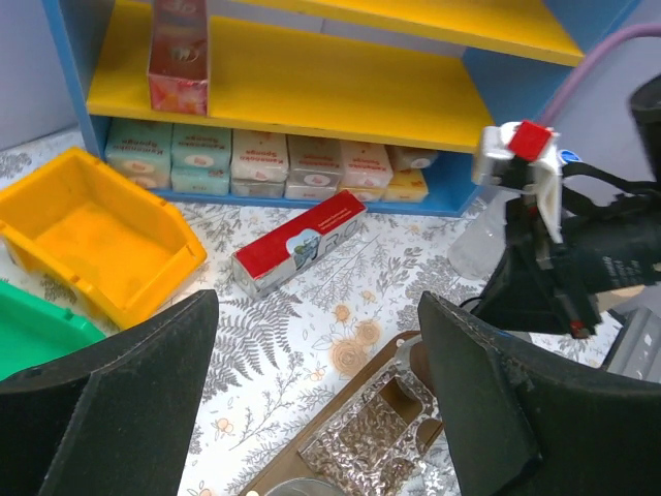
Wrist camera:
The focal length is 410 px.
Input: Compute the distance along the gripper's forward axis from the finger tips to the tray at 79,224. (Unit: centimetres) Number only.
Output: 24.0
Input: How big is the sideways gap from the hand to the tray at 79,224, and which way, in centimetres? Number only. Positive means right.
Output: -28.4
